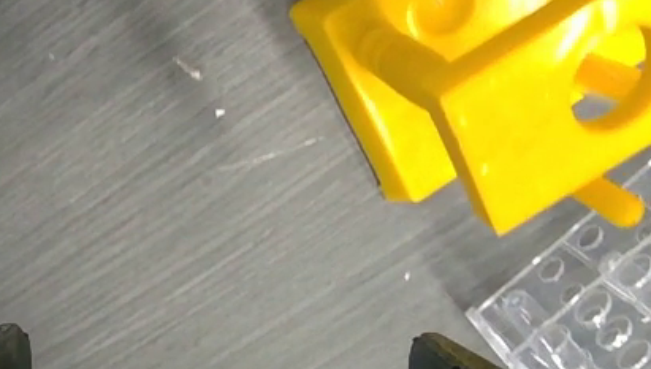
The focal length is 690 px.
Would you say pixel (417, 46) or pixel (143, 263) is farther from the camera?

Between pixel (417, 46) and pixel (143, 263), the greater distance from the camera belongs to pixel (143, 263).

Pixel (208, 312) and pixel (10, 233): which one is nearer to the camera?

Of pixel (208, 312) and pixel (10, 233), the shallower in depth is pixel (10, 233).

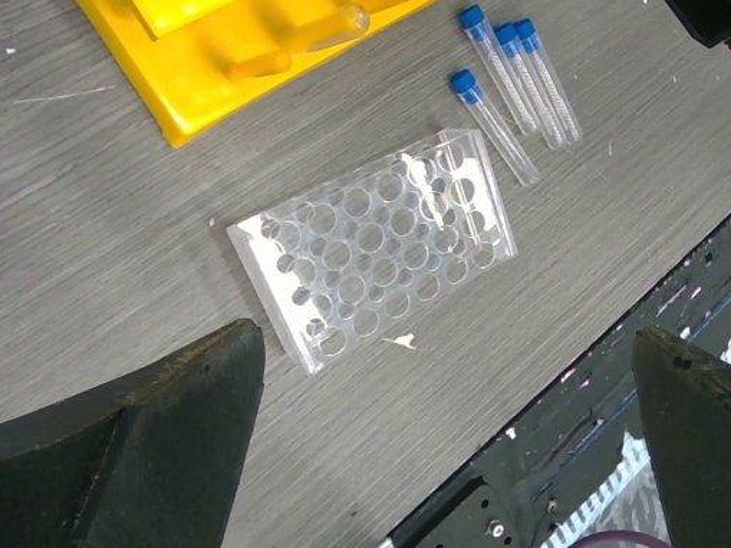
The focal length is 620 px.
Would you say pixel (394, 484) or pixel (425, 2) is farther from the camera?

Between pixel (394, 484) and pixel (425, 2), the greater distance from the camera belongs to pixel (394, 484).

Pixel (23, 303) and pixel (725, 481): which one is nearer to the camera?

Of pixel (23, 303) and pixel (725, 481), the shallower in depth is pixel (725, 481).

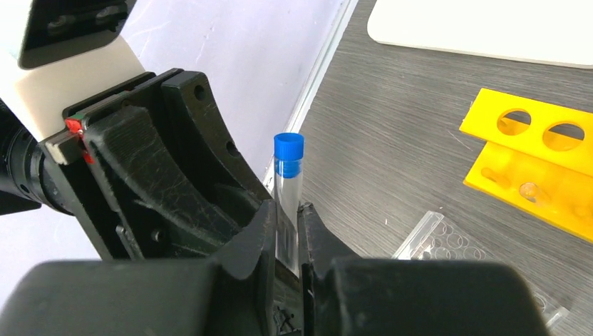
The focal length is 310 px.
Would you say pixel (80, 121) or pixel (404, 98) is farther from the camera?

Between pixel (80, 121) and pixel (404, 98), the greater distance from the camera belongs to pixel (404, 98).

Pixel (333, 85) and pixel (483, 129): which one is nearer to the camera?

Of pixel (333, 85) and pixel (483, 129), the shallower in depth is pixel (483, 129).

